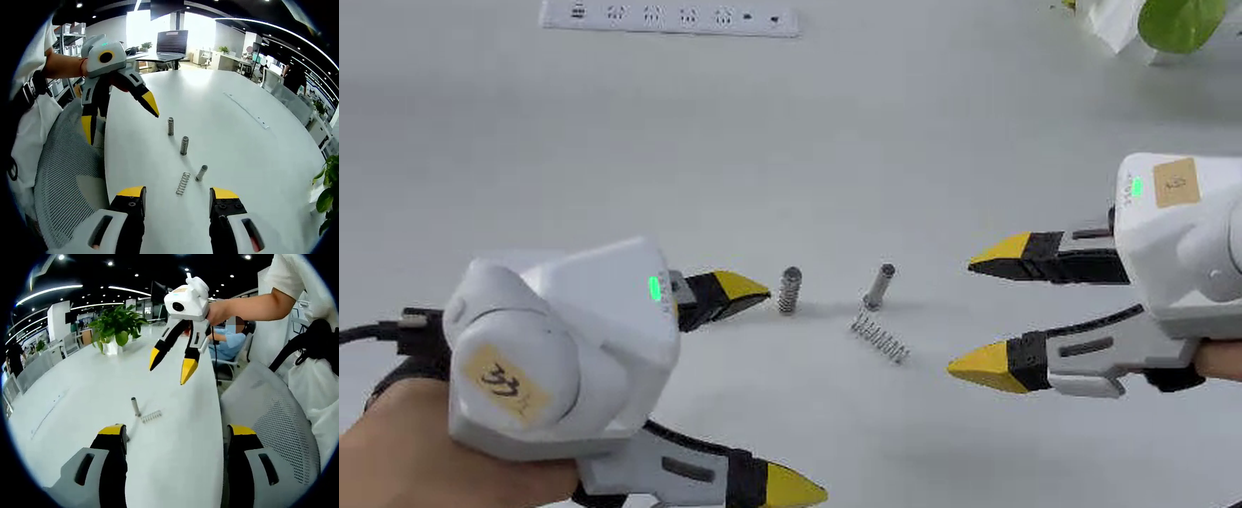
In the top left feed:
> What distance is the bare pin at column 201, row 172 from the camera at?
a) 0.042 m
b) 0.203 m
c) 0.071 m
d) 0.120 m
b
> Quick check: how far is the spot at pixel column 165, row 162 from the bare pin at column 201, row 172?
a) 0.094 m
b) 0.144 m
a
> I'd like the distance from the camera to the spot at pixel column 165, row 162.
a) 0.571 m
b) 1.249 m
c) 0.261 m
c
> distance from camera to the loose spring at column 183, row 183?
a) 0.122 m
b) 0.227 m
b
> Going by depth from the camera, is the spot at pixel column 137, row 181 the nearer one relative to the spot at pixel column 195, row 42?
a) Yes
b) No
a
> If I'm looking through this camera, how far away is the spot at pixel column 172, row 45?
a) 0.729 m
b) 3.093 m
c) 1.502 m
a
> Please compare the spot at pixel column 151, row 87 and the spot at pixel column 111, row 188 and say which is nearer to the camera.
a) the spot at pixel column 111, row 188
b) the spot at pixel column 151, row 87
a
